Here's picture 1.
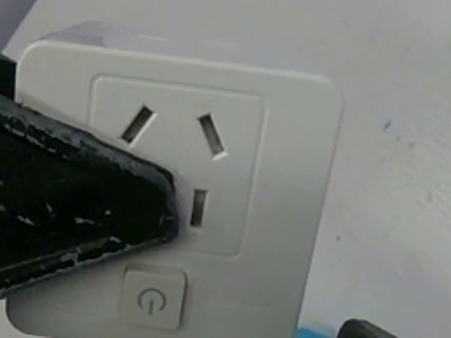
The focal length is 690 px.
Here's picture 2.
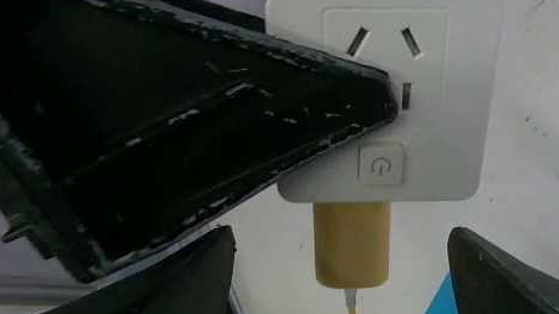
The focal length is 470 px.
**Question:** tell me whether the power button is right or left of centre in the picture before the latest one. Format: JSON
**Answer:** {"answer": "left"}

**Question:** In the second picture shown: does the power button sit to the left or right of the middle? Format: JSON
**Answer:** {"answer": "right"}

